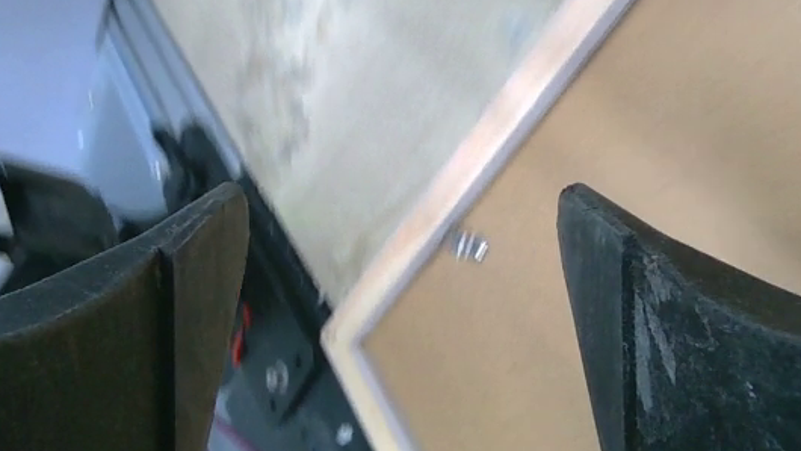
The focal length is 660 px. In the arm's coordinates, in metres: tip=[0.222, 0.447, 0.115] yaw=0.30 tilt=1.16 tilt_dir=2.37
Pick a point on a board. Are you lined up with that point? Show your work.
Board: pixel (795, 111)
Where the gripper would land if lowered straight down: (622, 184)
Offset right in the picture ≈ 0.050 m
Offset up in the picture ≈ 0.021 m
Picture right, in the arm's axes = (cos(yaw), sin(yaw)) = (cos(0.30), sin(0.30)) = (0.955, 0.296)
Picture up, in the arm's axes = (-sin(yaw), cos(yaw)) = (-0.296, 0.955)
Move = offset right × picture right + offset up × picture up = 0.050 × (0.955, 0.296) + 0.021 × (-0.296, 0.955) = (0.042, 0.035) m
Goal = tip + move = (0.222, 0.447) + (0.042, 0.035) = (0.264, 0.482) m
Distance to move = √(0.042² + 0.035²) = 0.055 m
Lined up (within 0.02 m)? 0.055 ≥ 0.02, so no
